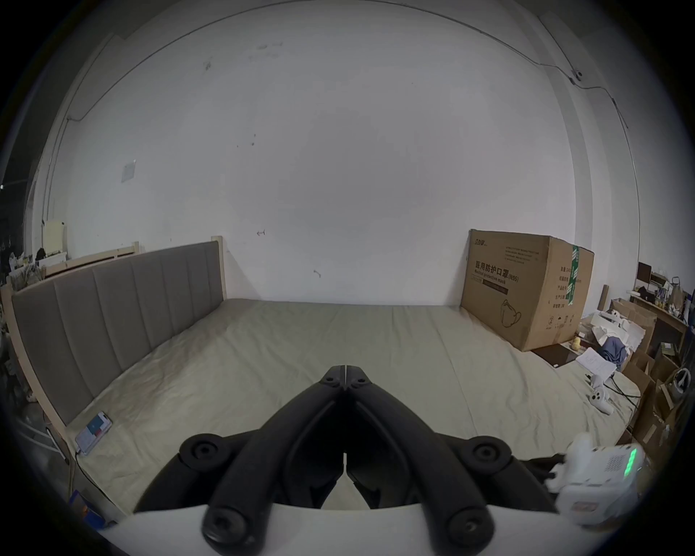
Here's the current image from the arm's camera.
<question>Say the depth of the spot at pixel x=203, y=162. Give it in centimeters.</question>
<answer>95.4 cm.</answer>
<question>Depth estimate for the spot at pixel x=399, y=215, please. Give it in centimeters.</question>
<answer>109.4 cm.</answer>
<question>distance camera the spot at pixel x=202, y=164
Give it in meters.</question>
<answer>0.957 m.</answer>
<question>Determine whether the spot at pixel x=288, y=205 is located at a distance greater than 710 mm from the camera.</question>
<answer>Yes.</answer>
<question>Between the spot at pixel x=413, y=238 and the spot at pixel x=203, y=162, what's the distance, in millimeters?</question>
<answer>1387 mm.</answer>
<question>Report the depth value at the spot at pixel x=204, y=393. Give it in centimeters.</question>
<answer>40.0 cm.</answer>
